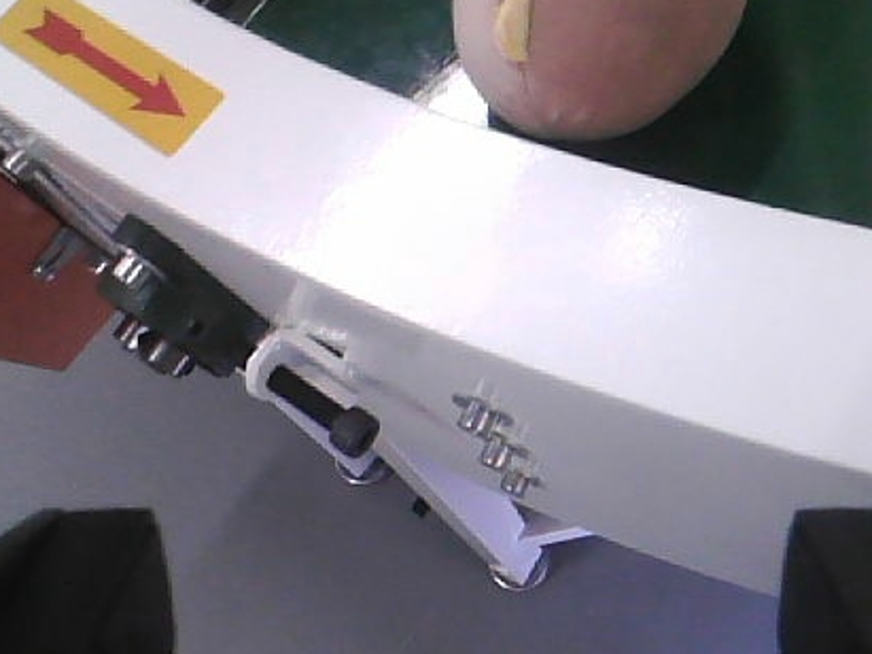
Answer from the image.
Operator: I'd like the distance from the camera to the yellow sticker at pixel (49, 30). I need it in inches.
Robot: 12.9 in
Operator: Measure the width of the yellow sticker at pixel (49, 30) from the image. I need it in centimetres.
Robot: 2.4 cm
